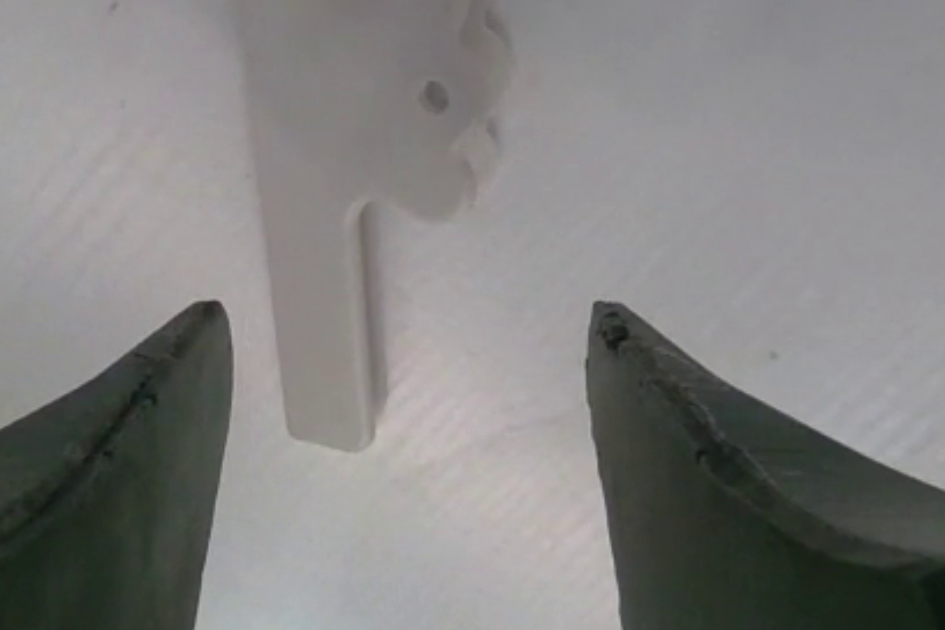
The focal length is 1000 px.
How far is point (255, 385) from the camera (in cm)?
20.7
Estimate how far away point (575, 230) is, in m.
0.191
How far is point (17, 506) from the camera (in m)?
0.076
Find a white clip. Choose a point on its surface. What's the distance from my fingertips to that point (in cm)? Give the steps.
Where the fingertips would meet: at (406, 324), depth ~ 14.9 cm
White clip: at (374, 52), depth ~ 18.1 cm
Forward = object depth - fingertip depth = 18.1 - 14.9 = 3.2 cm
Right of the fingertips ~ -0.6 cm
Down from the fingertips ~ -4.6 cm
Distance = sqrt(forward**2 + right**2 + down**2) = sqrt(3.2**2 + (-0.6)**2 + (-4.6)**2) = 5.6 cm
